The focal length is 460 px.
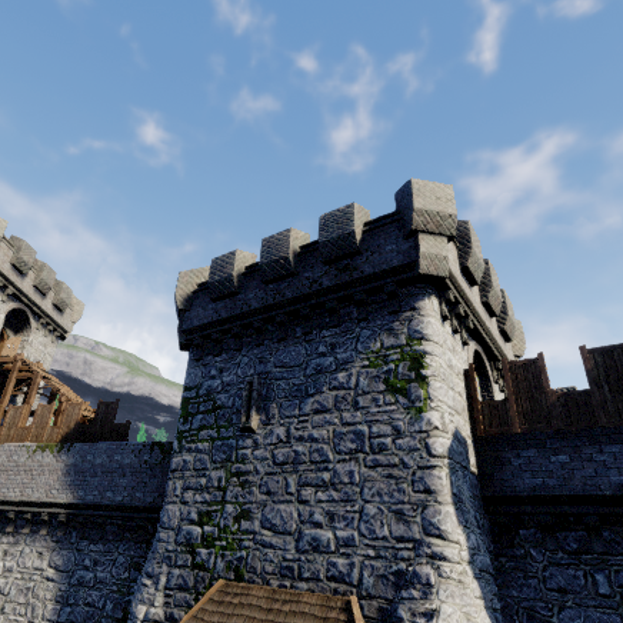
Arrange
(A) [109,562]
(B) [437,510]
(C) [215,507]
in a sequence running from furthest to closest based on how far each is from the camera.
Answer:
(A) [109,562]
(C) [215,507]
(B) [437,510]

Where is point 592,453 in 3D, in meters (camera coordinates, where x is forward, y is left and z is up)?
(12.22, -7.03, -3.62)

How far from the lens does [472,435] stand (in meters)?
13.6

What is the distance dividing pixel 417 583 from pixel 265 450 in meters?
5.61

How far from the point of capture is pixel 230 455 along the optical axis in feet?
48.1

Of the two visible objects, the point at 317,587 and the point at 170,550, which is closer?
the point at 317,587

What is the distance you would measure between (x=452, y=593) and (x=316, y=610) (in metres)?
3.22

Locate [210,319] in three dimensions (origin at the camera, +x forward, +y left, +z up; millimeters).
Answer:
(17452, 3960, -336)

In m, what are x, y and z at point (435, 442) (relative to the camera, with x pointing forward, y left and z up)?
(11.58, -3.00, -3.25)

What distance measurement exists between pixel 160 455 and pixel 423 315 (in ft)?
39.8

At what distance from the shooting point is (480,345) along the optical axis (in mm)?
17301

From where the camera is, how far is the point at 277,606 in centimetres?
1135

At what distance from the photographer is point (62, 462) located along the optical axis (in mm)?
19521

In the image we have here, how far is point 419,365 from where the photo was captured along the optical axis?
12.6m

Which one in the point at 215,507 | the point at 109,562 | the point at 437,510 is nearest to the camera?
the point at 437,510

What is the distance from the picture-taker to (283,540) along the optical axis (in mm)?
12410

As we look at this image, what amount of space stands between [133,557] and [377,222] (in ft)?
51.0

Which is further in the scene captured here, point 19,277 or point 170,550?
point 19,277

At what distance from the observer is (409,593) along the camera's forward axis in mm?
10231

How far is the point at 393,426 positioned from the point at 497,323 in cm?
910

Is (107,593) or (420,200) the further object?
(107,593)

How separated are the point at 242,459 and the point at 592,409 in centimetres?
983

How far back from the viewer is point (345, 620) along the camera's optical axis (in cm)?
1041
